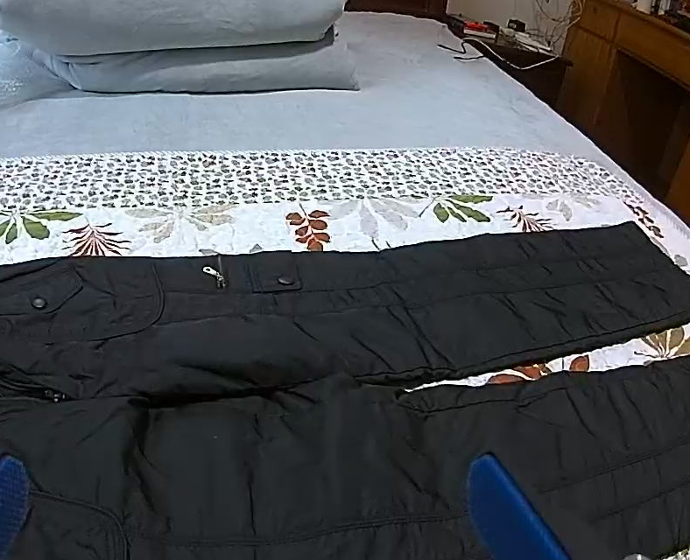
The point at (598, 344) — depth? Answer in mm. The point at (598, 344) sits about 541 mm away.
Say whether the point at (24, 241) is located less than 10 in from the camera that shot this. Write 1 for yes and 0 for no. 0
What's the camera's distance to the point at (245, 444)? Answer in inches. Roughly 14.4 in from the viewpoint.
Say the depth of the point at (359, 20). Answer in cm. Maybe 167.0 cm.
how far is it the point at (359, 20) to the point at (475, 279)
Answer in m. About 1.381 m apart.
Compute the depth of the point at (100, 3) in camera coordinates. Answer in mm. Maybe 842 mm.
